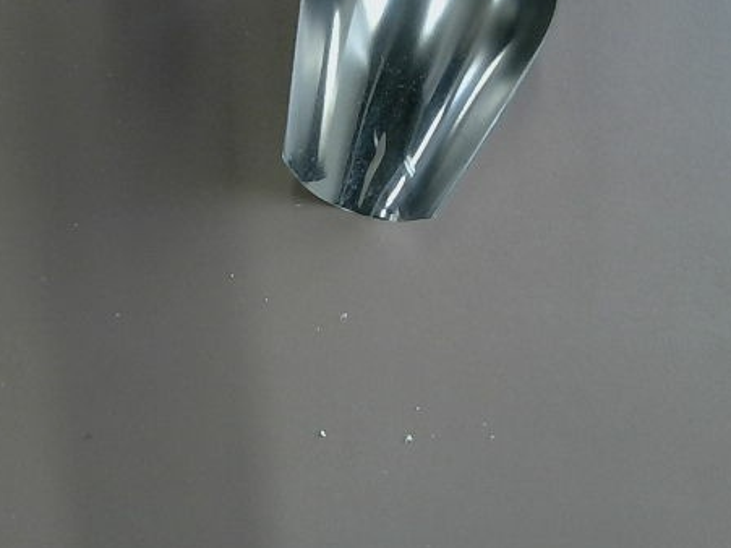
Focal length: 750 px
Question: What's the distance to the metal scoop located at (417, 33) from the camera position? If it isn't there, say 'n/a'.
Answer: 11.6 in

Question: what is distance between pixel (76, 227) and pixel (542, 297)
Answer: 8.2 in

